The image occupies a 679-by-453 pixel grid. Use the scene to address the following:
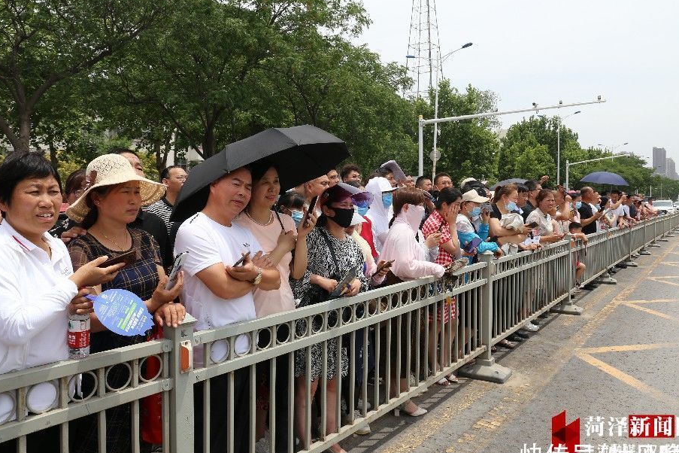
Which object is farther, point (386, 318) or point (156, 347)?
point (386, 318)

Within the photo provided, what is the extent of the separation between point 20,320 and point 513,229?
5.36 m

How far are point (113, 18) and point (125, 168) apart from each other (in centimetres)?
1418

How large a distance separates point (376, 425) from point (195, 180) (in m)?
2.40

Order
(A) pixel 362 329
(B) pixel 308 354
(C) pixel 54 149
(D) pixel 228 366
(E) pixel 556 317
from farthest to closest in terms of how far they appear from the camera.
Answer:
(C) pixel 54 149, (E) pixel 556 317, (A) pixel 362 329, (B) pixel 308 354, (D) pixel 228 366

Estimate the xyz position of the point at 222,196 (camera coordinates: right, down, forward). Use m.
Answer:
(-0.61, -0.16, 3.04)

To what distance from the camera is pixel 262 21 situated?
18.8 meters

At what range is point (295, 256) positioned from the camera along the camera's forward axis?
344 centimetres

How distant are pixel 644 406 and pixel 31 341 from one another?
4.64m

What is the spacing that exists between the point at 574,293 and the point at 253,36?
1310cm

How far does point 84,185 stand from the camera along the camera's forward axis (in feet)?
12.3

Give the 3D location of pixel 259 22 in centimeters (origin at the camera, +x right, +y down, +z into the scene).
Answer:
(-259, -656, 1863)

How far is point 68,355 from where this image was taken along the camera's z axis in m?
2.26

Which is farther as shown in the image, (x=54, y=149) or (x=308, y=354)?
(x=54, y=149)

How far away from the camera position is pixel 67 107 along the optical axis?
62.0ft

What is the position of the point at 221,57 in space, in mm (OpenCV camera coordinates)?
(-3826, -5471, 18778)

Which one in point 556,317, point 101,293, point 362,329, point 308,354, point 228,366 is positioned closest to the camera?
point 101,293

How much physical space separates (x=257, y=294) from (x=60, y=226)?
1795mm

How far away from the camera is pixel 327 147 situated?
3734 mm

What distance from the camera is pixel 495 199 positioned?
25.0 feet

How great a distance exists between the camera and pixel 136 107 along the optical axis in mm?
19990

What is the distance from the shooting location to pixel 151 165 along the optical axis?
34.6m
